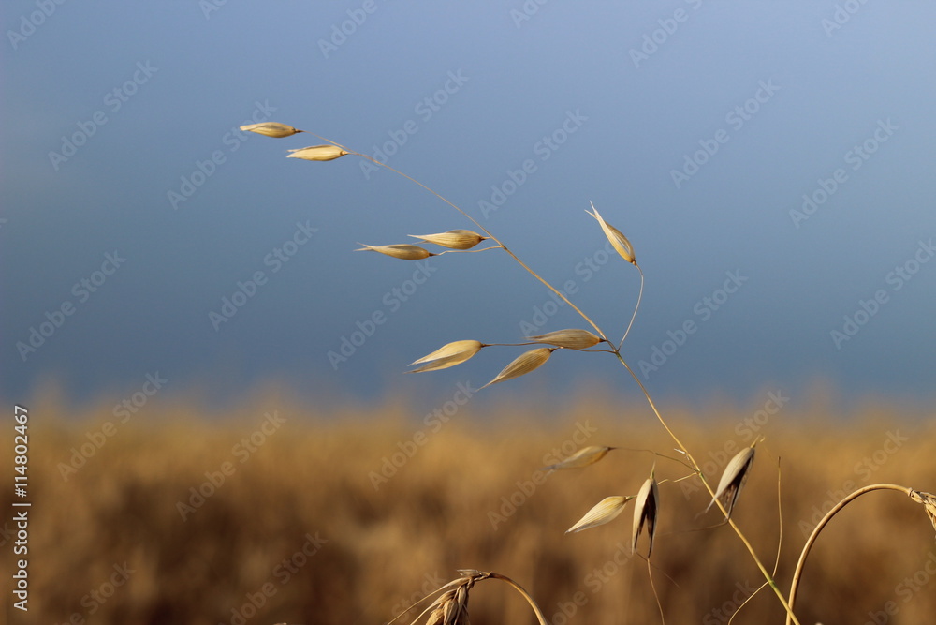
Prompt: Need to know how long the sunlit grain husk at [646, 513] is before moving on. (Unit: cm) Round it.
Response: 2

